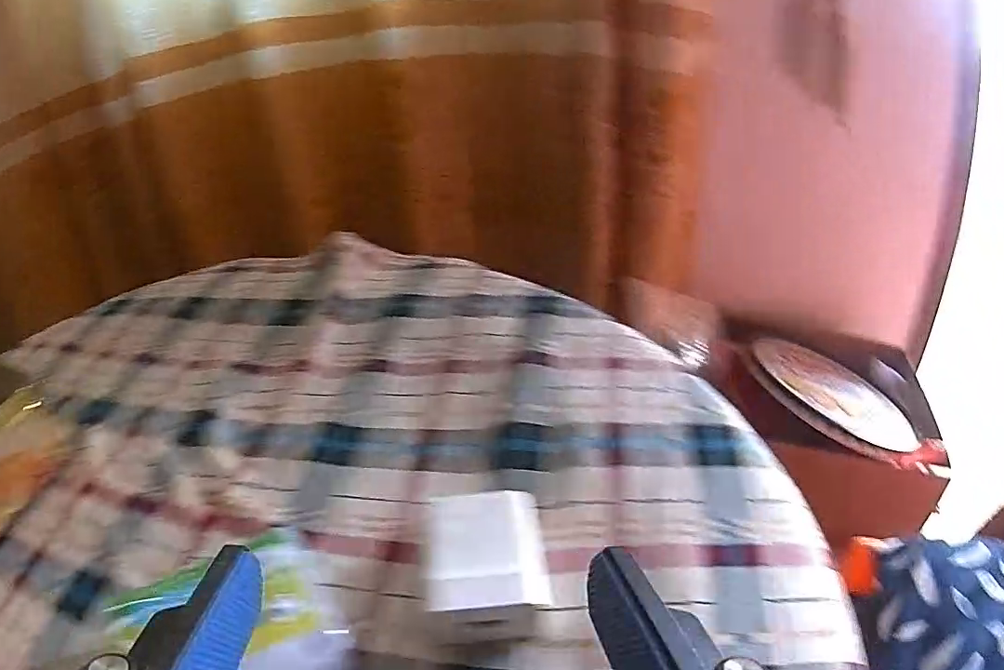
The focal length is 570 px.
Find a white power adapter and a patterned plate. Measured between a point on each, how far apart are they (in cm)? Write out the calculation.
White power adapter: pixel (485, 551), depth ≈ 17.6 cm
Patterned plate: pixel (841, 404), depth ≈ 53.9 cm
Offset in the image plane ≈ 47.4 cm
Depth offset = 53.9 - 17.6 = 36.3 cm
Distance = sqrt(offset in the image plane^2 + depth offset^2) = sqrt(47.4^2 + 36.3^2) = 59.7 cm
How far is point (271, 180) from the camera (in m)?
0.61
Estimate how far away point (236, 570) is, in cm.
10.6
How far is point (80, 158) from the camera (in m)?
0.63
